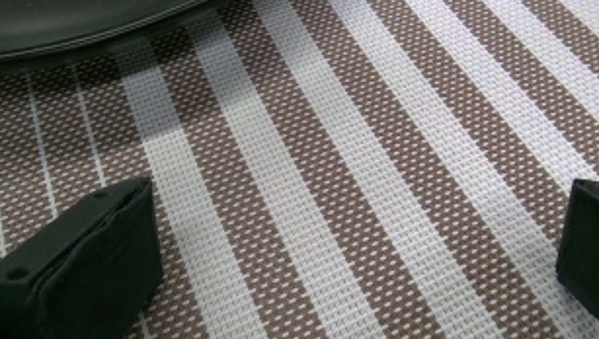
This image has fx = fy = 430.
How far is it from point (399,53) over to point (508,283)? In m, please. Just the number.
0.071
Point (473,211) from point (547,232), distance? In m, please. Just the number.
0.018
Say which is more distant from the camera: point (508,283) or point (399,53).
point (399,53)
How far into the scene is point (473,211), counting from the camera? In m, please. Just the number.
0.101
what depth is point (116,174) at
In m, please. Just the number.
0.111
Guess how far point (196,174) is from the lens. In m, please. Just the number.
0.109
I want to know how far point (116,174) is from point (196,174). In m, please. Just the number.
0.021
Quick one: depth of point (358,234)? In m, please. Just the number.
0.100
